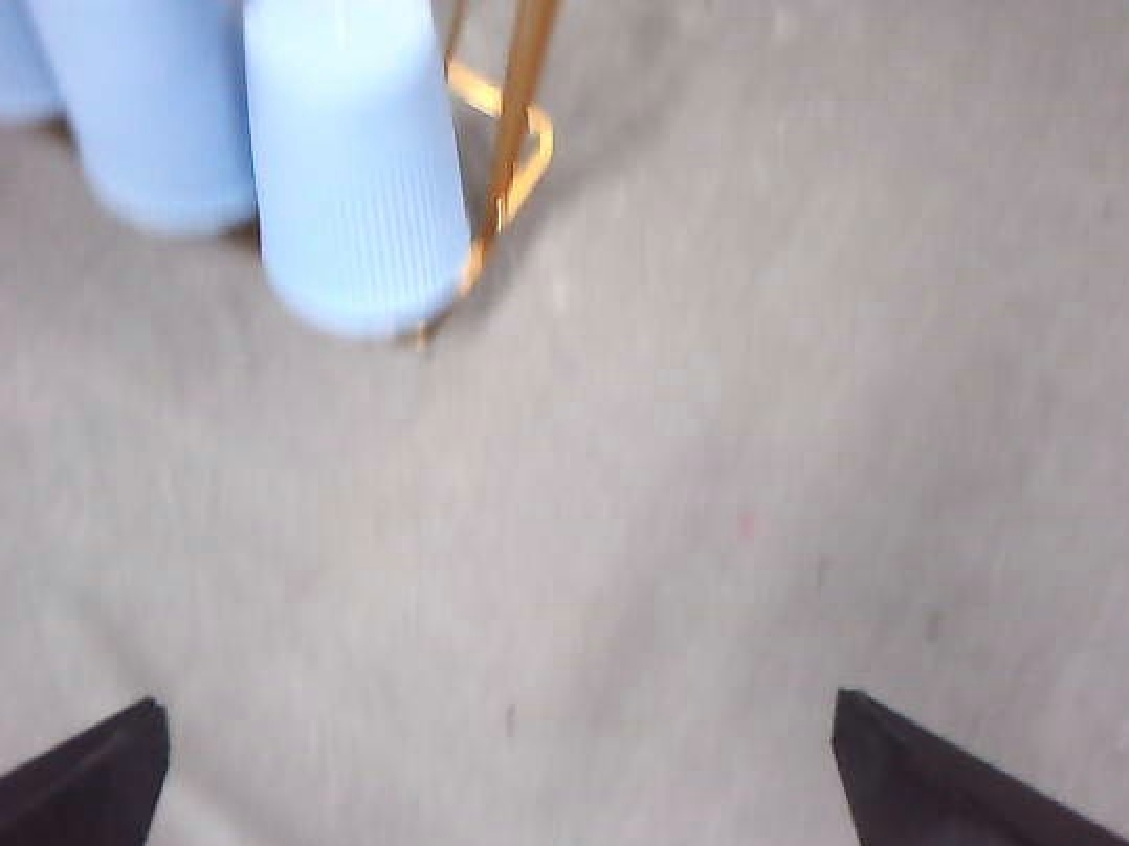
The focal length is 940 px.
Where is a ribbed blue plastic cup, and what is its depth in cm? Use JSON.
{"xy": [367, 235], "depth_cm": 31.8}
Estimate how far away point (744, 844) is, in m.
0.38
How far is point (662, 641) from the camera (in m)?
0.39
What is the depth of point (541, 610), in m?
0.39
